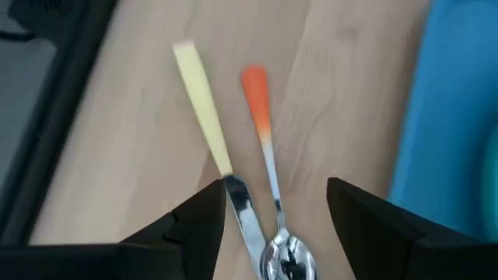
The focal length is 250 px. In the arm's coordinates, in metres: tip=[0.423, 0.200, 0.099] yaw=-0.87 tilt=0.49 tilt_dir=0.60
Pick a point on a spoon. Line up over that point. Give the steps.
Spoon: pixel (268, 162)
Going straight down, the gripper lands at: (258, 183)
Error right in the picture ≈ 0.008 m
Error up in the picture ≈ 0.017 m
Picture right, in the arm's axes = (cos(yaw), sin(yaw)) = (cos(-0.87), sin(-0.87)) = (0.645, -0.764)
Picture up, in the arm's axes = (-sin(yaw), cos(yaw)) = (0.764, 0.645)
Move = error right · picture right + error up · picture up = 0.008 · (0.645, -0.764) + 0.017 · (0.764, 0.645) = (0.018, 0.005) m
New position = tip + move = (0.423, 0.200) + (0.018, 0.005) = (0.441, 0.205) m
Length of the move = √(0.018² + 0.005²) = 0.019 m
Lined up before moving (within 0.02 m)? 0.019 < 0.02, so yes
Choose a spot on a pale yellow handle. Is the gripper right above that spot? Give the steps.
Pale yellow handle: pixel (201, 105)
Going straight down, the gripper lands at: (258, 183)
Error right in the picture ≈ -0.045 m
Error up in the picture ≈ 0.061 m
Picture right, in the arm's axes = (cos(yaw), sin(yaw)) = (cos(-0.87), sin(-0.87)) = (0.645, -0.764)
Picture up, in the arm's axes = (-sin(yaw), cos(yaw)) = (0.764, 0.645)
Move = error right · picture right + error up · picture up = -0.045 · (0.645, -0.764) + 0.061 · (0.764, 0.645) = (0.018, 0.074) m
New position = tip + move = (0.423, 0.200) + (0.018, 0.074) = (0.441, 0.274) m
Length of the move = √(0.018² + 0.074²) = 0.076 m
Lined up (within 0.02 m)? 0.076 ≥ 0.02, so no
